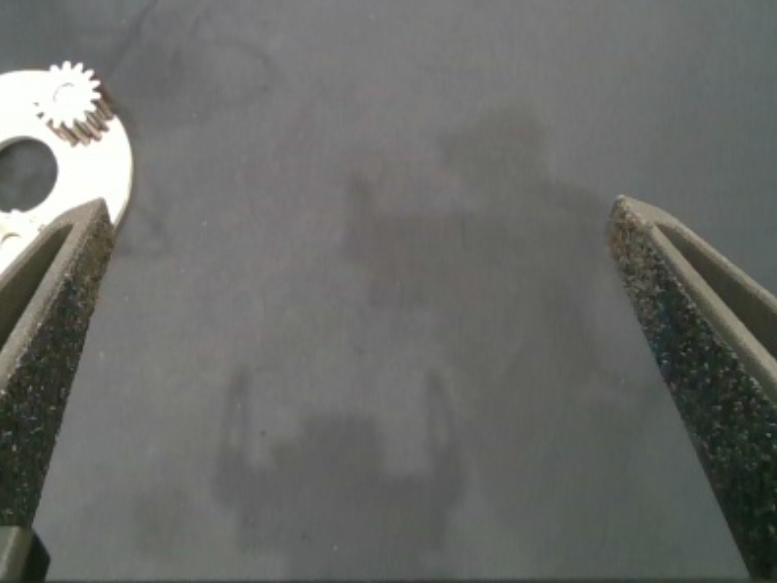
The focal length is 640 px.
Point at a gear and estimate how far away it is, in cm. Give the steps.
Position in the image: (75, 111)
Endpoints: (57, 135), (93, 74)
Apparent span = sqrt((93 - 57)^2 + (135 - 74)^2) = 71 px
Physical span ≈ 4.3 cm
Depth = focal length * physical span / apparent span = 640 * 4.3 / 71 = 38.8 cm
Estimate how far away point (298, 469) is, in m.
0.348
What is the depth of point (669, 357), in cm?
10.3
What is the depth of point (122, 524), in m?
0.346
